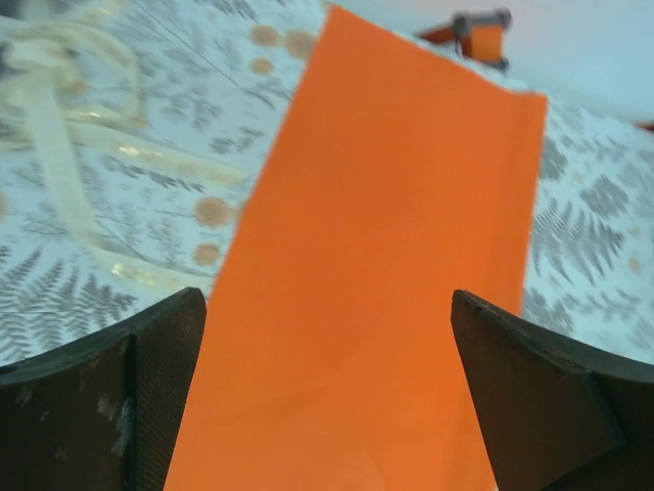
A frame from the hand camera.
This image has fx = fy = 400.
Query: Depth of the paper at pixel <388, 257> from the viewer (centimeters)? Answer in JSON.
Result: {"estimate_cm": 38.3}
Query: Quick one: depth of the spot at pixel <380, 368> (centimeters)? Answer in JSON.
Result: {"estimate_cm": 35.2}
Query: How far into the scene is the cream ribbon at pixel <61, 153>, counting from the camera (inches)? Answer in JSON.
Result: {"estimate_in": 13.0}
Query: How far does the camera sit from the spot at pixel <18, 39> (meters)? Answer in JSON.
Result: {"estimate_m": 0.345}
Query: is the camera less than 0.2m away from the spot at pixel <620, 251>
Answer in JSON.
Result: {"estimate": false}
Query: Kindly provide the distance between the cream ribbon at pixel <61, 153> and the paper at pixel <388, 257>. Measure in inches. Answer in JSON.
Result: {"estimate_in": 11.7}
